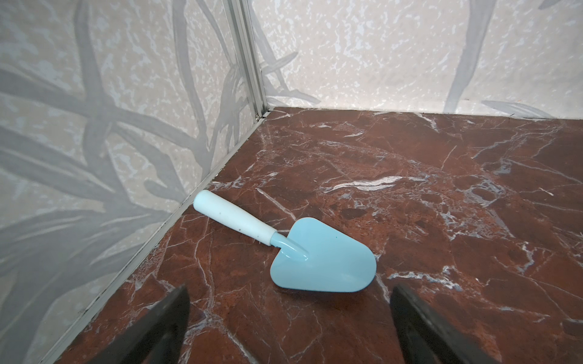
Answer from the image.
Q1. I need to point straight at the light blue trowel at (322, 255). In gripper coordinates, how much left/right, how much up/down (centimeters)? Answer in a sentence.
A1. To line the gripper up with the light blue trowel at (322, 255) in its own frame, it should move 3.2 cm to the right and 5.7 cm down.

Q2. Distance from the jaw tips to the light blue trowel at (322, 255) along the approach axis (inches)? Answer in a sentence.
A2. The approach depth from the fingertips to the light blue trowel at (322, 255) is about 3.2 in.

